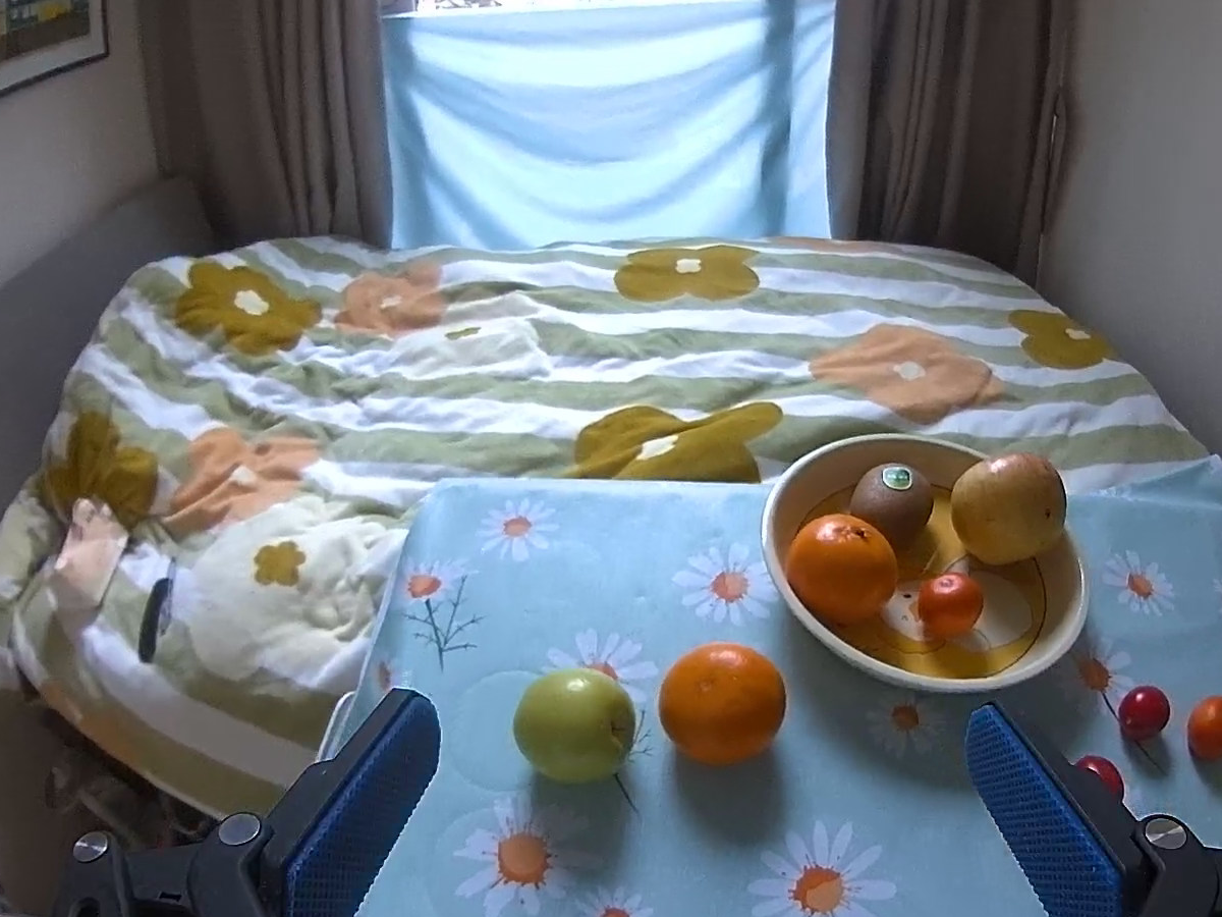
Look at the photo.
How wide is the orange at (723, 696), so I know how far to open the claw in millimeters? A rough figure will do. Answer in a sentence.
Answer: Edge to edge, the orange at (723, 696) spans 56 mm.
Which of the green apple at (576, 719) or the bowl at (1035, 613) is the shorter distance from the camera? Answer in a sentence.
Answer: Of the green apple at (576, 719) and the bowl at (1035, 613), the one in front from the camera's view is the green apple.
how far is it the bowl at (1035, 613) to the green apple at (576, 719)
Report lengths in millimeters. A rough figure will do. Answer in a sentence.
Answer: The Euclidean distance from the bowl at (1035, 613) to the green apple at (576, 719) measures 264 mm.
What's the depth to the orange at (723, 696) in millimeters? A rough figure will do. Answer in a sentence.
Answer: The depth of the orange at (723, 696) is 261 mm.
